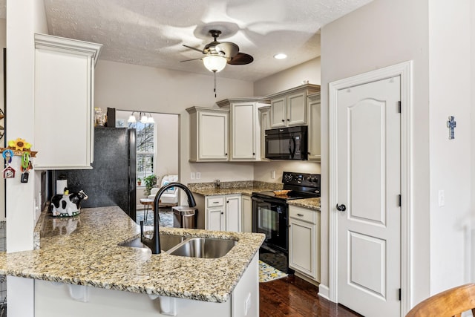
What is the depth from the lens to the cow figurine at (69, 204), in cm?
256.2
